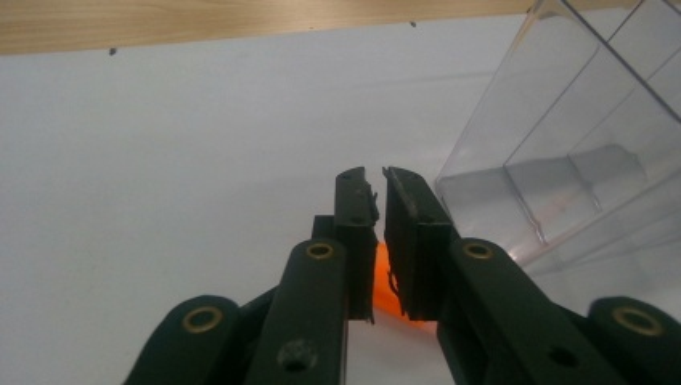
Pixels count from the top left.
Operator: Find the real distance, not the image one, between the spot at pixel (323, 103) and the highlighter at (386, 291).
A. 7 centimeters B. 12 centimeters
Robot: B.
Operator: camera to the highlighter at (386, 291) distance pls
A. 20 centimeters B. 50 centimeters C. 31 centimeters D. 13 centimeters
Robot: D.
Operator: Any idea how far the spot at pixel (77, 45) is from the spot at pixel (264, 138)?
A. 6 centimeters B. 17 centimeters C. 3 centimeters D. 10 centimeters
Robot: B.
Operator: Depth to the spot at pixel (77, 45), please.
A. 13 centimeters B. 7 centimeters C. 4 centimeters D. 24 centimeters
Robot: D.
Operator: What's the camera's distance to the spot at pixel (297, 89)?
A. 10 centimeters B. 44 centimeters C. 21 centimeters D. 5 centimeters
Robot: C.
